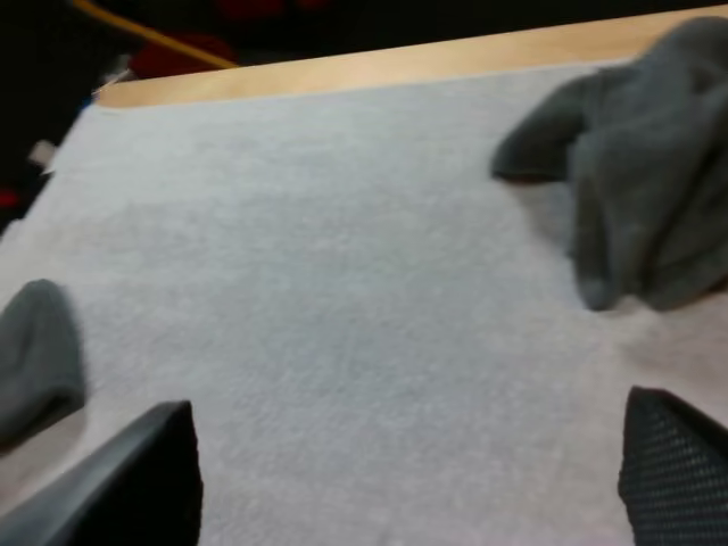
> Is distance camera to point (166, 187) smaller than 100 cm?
Yes.
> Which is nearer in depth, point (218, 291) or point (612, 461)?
Point (612, 461).
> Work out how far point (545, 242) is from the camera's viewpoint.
51.2 cm.
